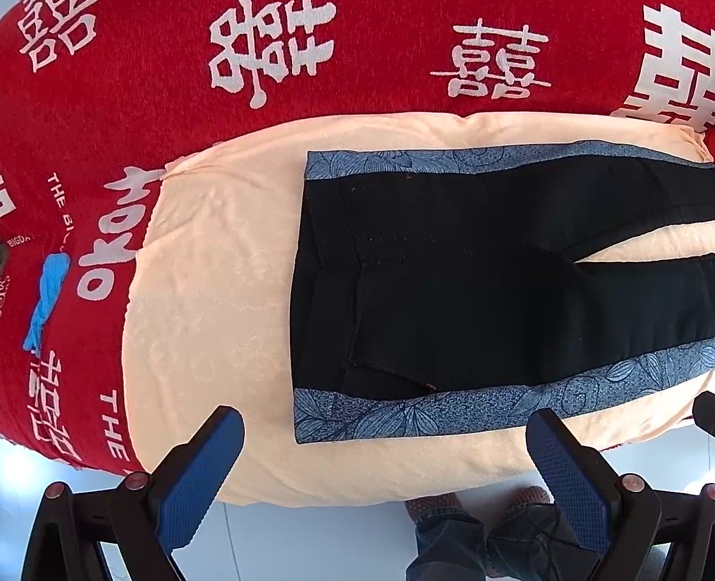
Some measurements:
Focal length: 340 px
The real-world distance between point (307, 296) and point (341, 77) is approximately 36.3 centimeters.
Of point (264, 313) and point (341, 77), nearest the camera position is point (264, 313).
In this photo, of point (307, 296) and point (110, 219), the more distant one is point (110, 219).
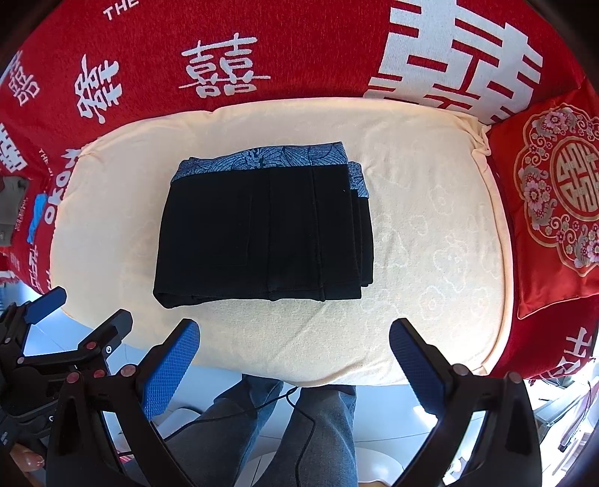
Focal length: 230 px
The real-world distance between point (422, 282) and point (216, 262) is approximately 28.4 centimeters.
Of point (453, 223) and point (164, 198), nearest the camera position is point (453, 223).
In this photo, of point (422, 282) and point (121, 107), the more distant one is point (121, 107).
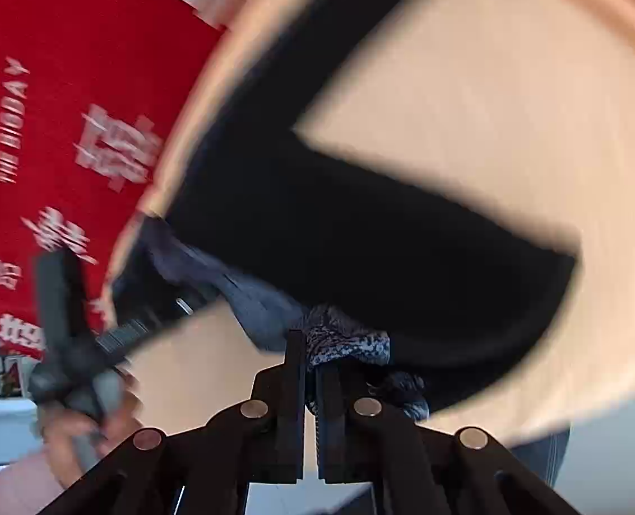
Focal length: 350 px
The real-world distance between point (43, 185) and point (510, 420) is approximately 81.7 centimeters.
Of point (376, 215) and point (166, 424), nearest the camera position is point (376, 215).
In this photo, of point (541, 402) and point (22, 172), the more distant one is point (22, 172).
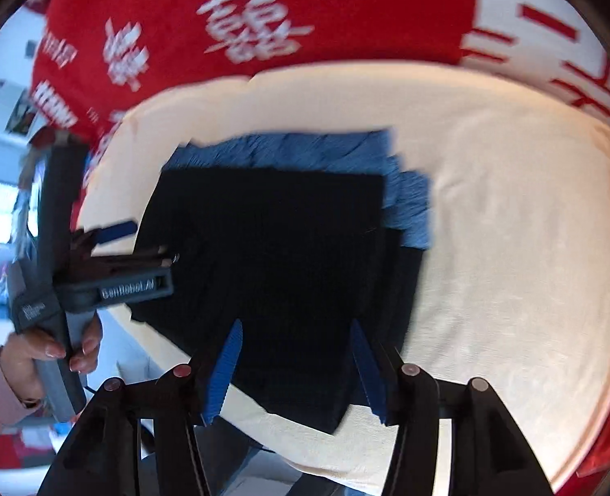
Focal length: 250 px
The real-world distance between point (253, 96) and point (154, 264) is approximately 31.7 centimeters.
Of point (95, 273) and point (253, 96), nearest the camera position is point (95, 273).
